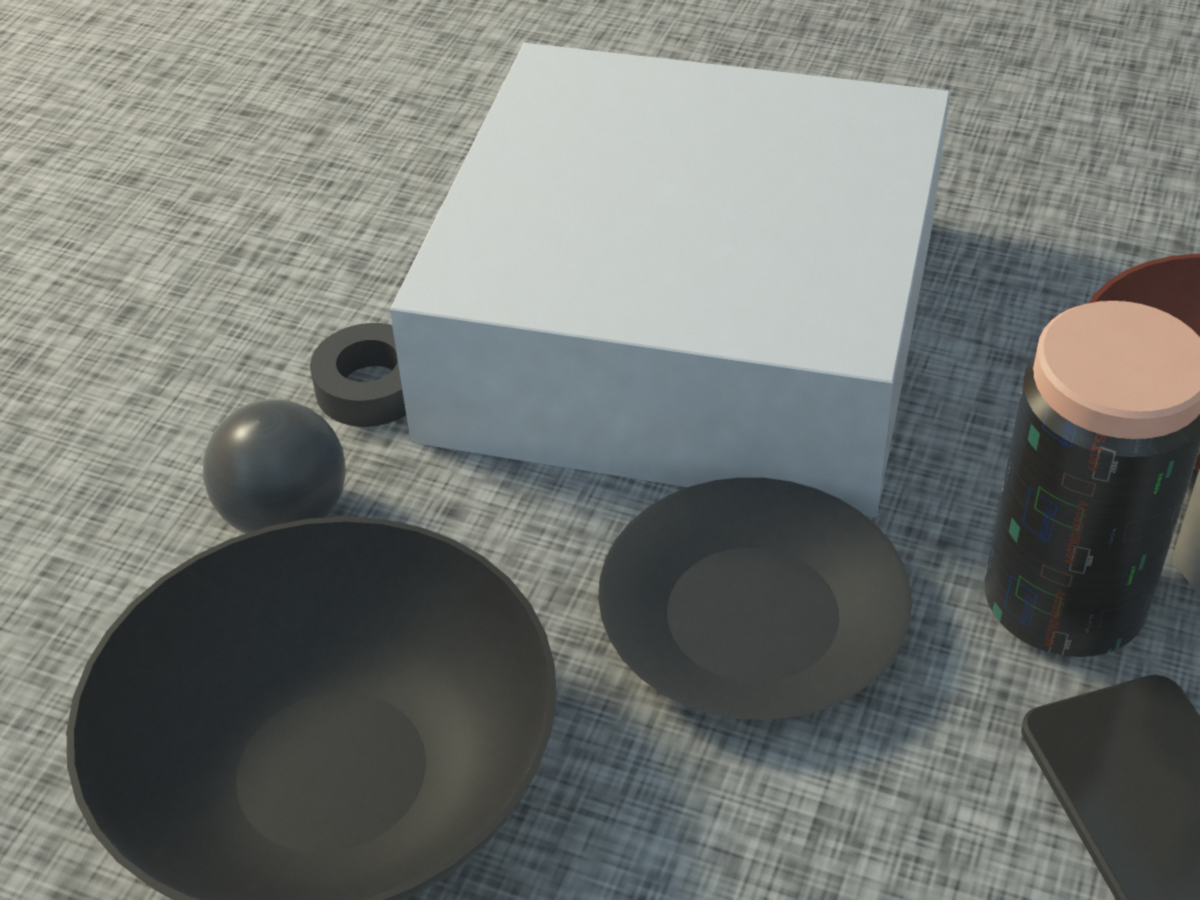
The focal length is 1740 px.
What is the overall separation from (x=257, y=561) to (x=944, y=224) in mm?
447

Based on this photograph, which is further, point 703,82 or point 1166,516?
point 703,82

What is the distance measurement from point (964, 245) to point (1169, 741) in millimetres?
341

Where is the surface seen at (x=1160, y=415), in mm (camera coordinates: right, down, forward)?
(214, -13, 666)

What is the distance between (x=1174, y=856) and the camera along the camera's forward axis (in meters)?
0.69

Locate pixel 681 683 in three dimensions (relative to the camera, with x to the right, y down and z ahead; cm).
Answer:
(3.5, 10.1, 75.5)

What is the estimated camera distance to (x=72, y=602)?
2.679 feet

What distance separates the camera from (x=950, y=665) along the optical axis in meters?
0.78

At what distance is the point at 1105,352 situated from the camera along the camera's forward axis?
68.9 cm

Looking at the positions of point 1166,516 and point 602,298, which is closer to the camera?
point 1166,516

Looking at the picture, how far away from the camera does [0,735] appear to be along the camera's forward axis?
76.5 cm

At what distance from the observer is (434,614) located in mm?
773

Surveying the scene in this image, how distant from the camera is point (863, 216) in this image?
853mm

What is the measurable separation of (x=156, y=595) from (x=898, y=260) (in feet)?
1.23

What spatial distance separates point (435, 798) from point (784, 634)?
0.17 metres

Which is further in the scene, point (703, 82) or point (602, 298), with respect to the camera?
point (703, 82)

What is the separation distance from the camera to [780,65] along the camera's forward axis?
1.10 m
